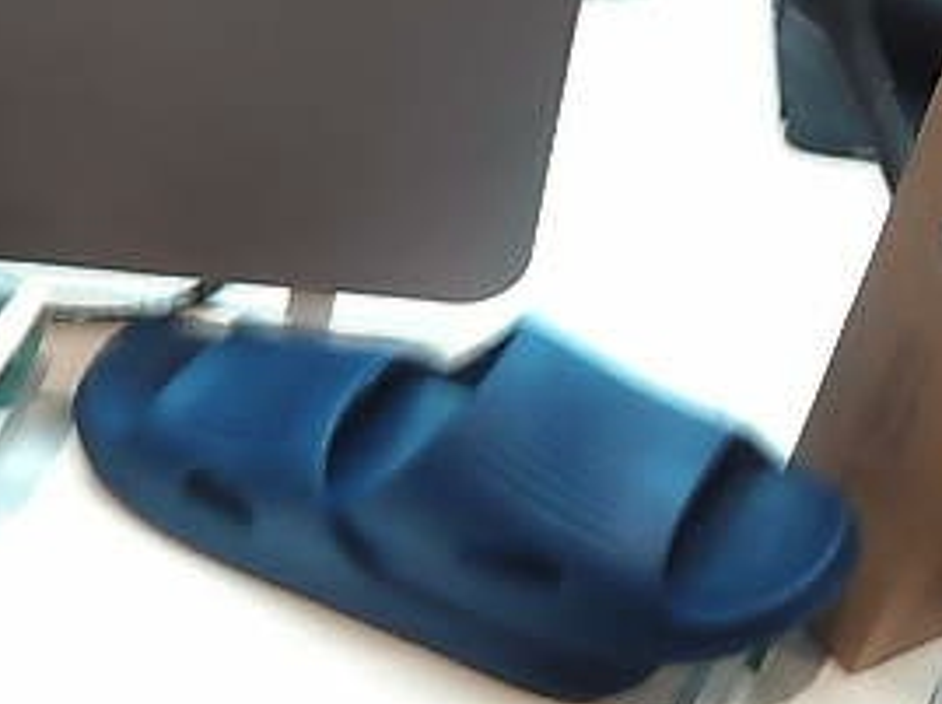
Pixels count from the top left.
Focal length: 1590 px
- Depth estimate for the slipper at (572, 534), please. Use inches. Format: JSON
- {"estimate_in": 22.2}
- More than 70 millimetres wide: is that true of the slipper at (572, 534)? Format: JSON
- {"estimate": true}
